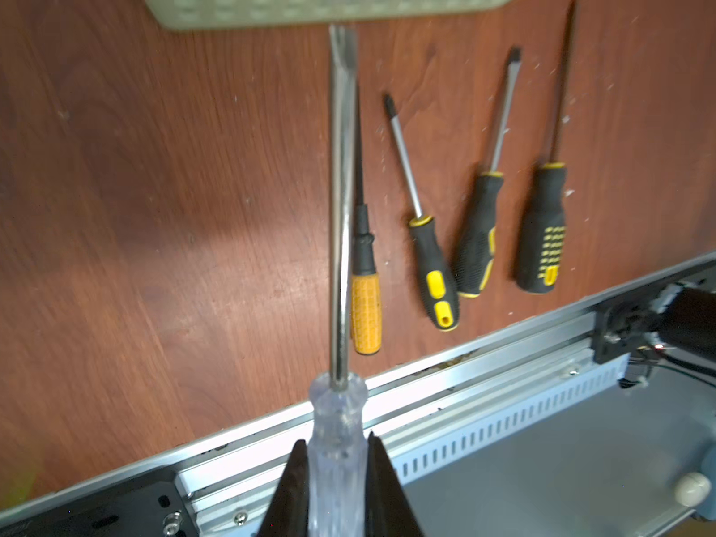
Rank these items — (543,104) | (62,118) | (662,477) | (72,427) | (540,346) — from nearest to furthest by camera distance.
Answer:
(62,118) → (72,427) → (543,104) → (540,346) → (662,477)

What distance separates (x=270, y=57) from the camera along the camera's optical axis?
0.515 feet

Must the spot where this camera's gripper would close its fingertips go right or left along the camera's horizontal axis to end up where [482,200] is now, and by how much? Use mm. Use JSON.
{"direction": "right", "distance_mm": 92}

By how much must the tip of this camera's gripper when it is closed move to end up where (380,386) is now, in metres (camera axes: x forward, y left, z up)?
(0.159, -0.024, -0.042)

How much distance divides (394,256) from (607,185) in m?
0.212

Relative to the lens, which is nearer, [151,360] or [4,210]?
[4,210]

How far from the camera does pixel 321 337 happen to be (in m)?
0.218

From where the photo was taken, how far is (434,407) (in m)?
0.284

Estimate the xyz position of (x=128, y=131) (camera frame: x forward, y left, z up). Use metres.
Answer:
(0.144, 0.114, 0.064)

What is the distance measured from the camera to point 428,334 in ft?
0.839

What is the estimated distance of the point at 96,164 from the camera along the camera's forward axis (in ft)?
0.468

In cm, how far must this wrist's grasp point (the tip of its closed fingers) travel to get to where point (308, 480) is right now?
2.6

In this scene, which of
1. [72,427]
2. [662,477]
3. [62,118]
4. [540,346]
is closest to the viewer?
[62,118]

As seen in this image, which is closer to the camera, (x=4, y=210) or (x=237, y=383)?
(x=4, y=210)

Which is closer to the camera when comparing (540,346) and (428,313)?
(428,313)

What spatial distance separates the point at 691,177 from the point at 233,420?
472mm

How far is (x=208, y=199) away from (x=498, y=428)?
0.348 m

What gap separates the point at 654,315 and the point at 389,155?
0.354m

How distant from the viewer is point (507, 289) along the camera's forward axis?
0.900ft

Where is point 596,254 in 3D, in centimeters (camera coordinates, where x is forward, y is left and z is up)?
(30.4, -22.9, 1.2)

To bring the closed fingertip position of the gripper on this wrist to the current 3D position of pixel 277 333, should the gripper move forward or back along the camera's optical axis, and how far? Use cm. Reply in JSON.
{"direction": "forward", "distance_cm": 11.0}

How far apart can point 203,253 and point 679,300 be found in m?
0.465

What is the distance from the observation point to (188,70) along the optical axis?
0.478 ft

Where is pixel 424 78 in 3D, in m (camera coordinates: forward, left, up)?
(0.190, -0.040, 0.110)

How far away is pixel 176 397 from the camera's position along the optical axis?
192 mm

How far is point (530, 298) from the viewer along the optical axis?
11.35 inches

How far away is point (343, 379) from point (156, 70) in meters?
0.161
